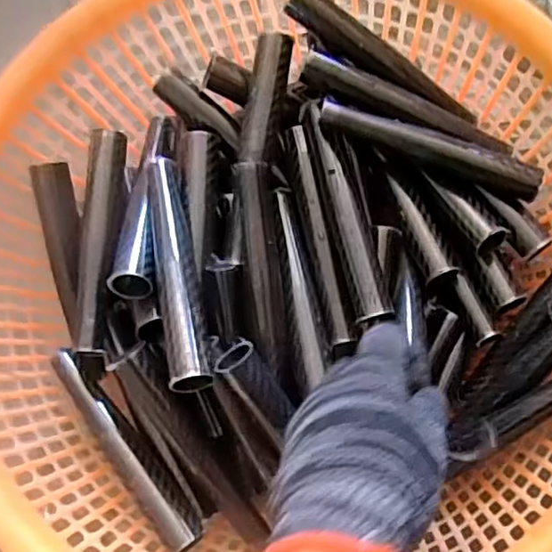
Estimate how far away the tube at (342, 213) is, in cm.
40.2
